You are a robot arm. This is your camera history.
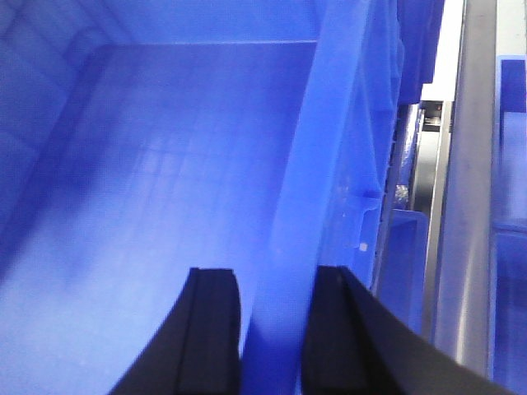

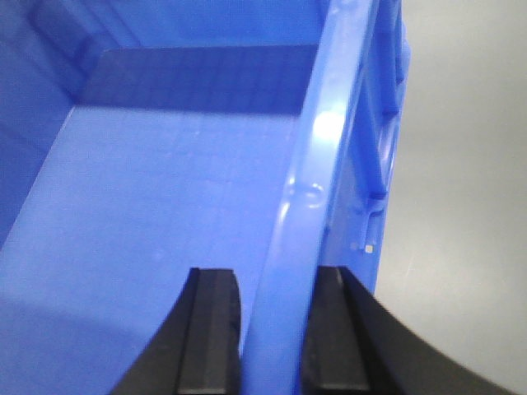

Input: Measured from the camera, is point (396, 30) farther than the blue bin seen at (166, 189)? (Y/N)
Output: N
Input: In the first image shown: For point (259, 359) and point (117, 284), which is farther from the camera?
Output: point (117, 284)
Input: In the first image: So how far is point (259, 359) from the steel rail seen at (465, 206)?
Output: approximately 301 millimetres
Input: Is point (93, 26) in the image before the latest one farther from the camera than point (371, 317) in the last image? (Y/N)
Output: Y
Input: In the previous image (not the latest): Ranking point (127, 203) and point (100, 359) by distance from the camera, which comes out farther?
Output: point (127, 203)
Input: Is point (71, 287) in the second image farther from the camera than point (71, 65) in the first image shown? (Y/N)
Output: N
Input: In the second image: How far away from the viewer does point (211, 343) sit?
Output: approximately 84 millimetres
